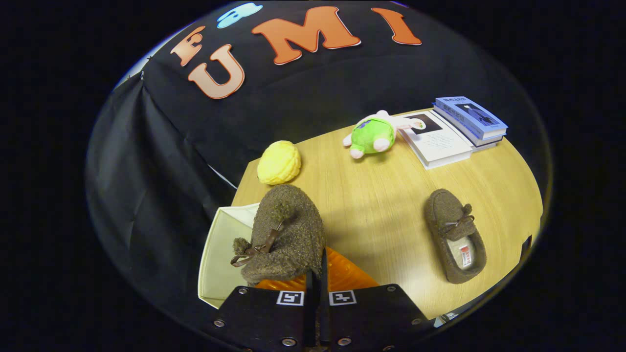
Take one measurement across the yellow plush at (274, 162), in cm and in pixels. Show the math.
True span ≈ 14.8 cm
Opposite edges: (256, 167), (300, 157)
Span in pixels = sqrt((300 - 256)^2 + (167 - 157)^2) = 45 px
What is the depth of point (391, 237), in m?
0.30
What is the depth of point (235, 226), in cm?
32.6
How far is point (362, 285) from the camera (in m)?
0.08
